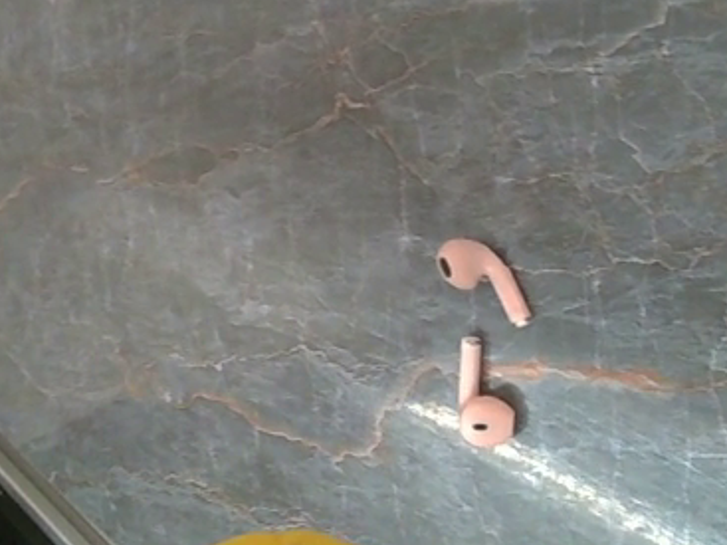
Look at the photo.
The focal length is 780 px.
(1) How far away from the viewer does the spot at (488, 421) sit? Tell me briefly.
Solution: 234 mm or so.
(2) How far is the point @ (234, 104) from where the picture was taken? Tell me briefly.
Solution: 299 mm.
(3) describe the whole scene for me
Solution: Two pink wireless earbuds lie on a grey stone-look surface with white and rusty veins. A bright streak of light crosses the lower right. Part of something yellow shows at the bottom edge, and a metallic-looking edge is in the lower left corner.
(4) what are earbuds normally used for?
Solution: Listening to audio
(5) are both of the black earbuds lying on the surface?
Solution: Both are lying on the surface, but they're pink, not black.
(6) Which is closer: the spot at (605, 80), the spot at (74, 476)? Tell me briefly.
Solution: Should be the spot at (605, 80).
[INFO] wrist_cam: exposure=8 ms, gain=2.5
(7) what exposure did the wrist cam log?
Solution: 8 ms
